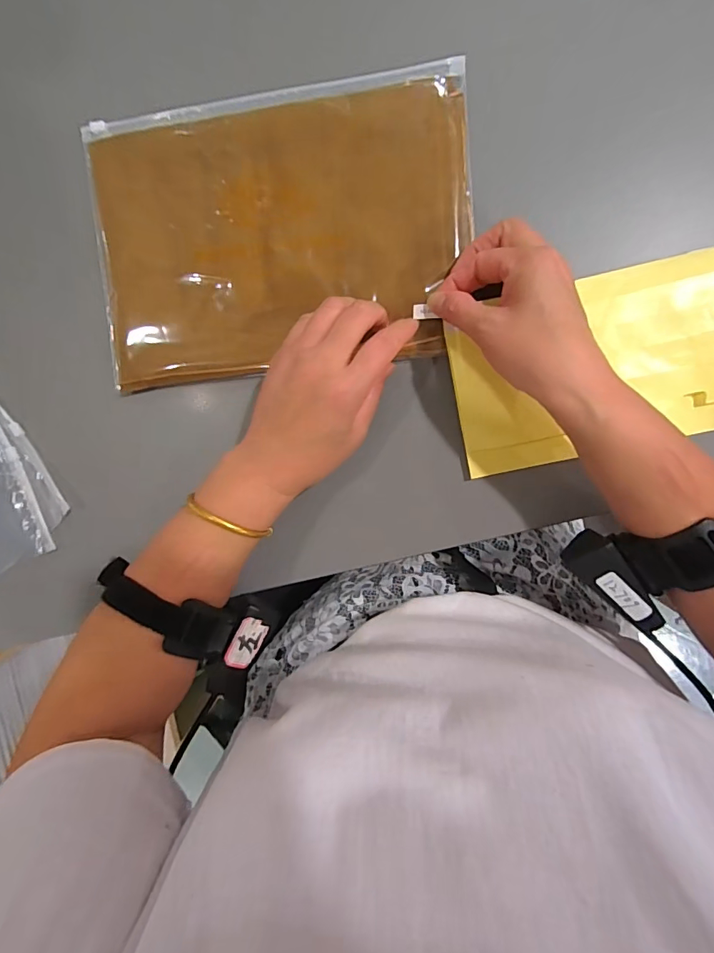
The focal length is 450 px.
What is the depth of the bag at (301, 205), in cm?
34.3
